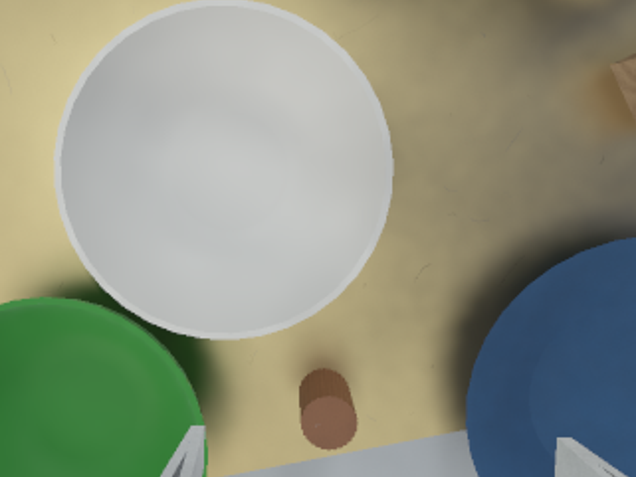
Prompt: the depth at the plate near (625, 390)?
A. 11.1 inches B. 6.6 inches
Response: A.

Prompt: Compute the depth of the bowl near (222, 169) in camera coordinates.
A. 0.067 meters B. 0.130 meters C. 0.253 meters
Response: C.

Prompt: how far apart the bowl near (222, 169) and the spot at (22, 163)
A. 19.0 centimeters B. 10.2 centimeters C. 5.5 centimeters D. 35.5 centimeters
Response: B.

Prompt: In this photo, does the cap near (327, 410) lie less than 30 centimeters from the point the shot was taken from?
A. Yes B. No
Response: A.

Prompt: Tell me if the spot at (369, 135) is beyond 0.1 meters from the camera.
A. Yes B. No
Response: A.

